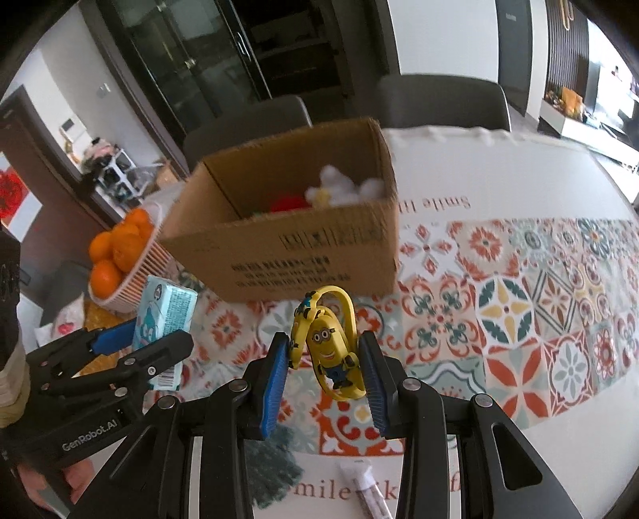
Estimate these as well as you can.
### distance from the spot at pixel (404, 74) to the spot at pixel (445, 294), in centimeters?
53.4 cm

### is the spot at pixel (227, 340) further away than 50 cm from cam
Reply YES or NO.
NO.

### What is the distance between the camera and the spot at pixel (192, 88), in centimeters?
Roughly 102.3 cm.

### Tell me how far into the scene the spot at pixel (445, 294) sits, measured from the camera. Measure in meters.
I'd say 0.269 m.

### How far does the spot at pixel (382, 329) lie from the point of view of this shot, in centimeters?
Estimated at 26.8 cm.

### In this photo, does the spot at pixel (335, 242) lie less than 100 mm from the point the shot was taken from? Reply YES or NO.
NO.

